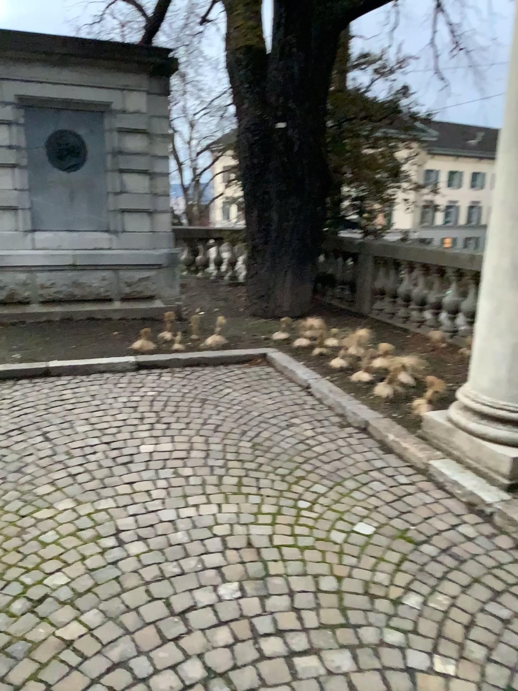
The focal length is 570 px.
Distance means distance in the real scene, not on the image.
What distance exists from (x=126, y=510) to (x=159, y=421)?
1.14 m

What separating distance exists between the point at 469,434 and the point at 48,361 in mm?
3451

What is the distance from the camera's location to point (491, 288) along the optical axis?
124 inches

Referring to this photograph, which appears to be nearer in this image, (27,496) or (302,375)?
(27,496)

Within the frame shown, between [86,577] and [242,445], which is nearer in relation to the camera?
[86,577]

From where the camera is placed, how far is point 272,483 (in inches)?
122

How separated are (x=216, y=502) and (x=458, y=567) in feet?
3.81

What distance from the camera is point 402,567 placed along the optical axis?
2.43 meters

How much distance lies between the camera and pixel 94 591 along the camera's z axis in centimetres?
217

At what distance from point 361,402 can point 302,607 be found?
7.18 feet

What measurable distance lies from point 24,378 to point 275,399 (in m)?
2.04

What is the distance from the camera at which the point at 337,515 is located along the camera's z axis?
280 cm

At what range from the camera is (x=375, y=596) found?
223cm

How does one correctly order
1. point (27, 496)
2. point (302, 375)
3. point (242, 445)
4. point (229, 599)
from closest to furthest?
point (229, 599)
point (27, 496)
point (242, 445)
point (302, 375)

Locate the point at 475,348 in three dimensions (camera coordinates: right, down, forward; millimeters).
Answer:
(1234, 59, 3244)

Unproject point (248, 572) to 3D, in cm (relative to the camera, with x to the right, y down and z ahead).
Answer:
(-4, 96, 233)

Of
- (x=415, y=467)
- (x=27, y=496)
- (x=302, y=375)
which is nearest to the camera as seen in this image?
(x=27, y=496)

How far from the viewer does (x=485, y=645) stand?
2.03m

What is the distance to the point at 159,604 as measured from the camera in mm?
2121

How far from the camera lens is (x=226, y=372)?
494 cm

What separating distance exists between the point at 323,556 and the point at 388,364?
7.39ft

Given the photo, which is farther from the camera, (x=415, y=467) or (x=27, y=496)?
(x=415, y=467)

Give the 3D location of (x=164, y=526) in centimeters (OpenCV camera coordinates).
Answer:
(-43, 87, 262)
